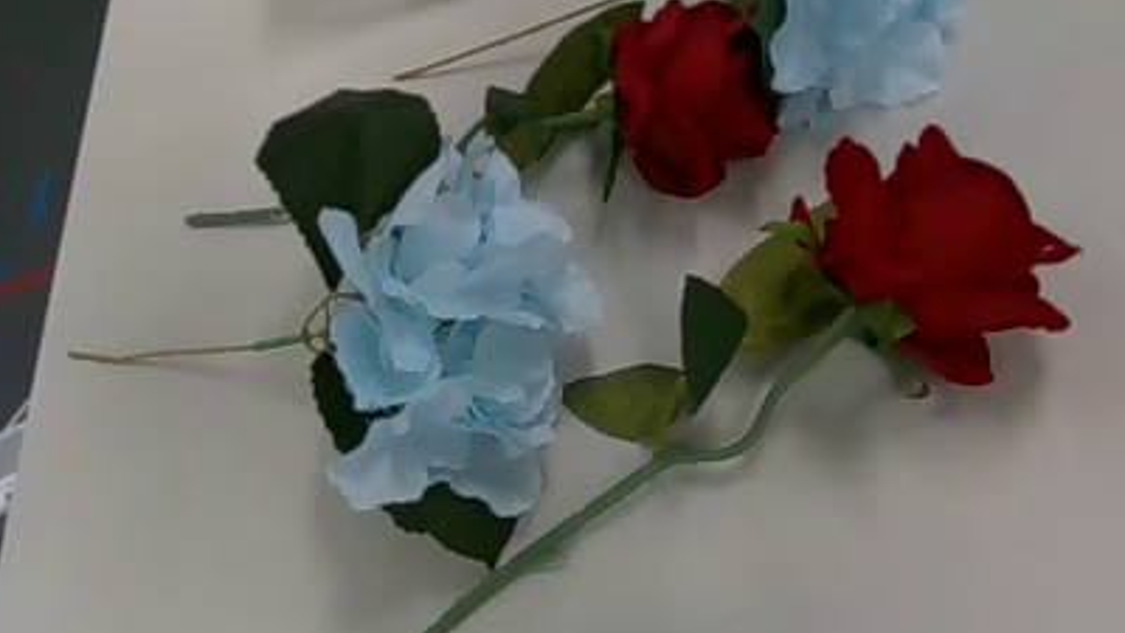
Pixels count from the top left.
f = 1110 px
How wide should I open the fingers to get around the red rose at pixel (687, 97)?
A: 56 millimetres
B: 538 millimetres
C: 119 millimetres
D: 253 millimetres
A
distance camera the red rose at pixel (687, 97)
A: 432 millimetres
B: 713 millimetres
A
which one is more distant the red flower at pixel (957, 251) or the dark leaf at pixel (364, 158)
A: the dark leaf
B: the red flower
A
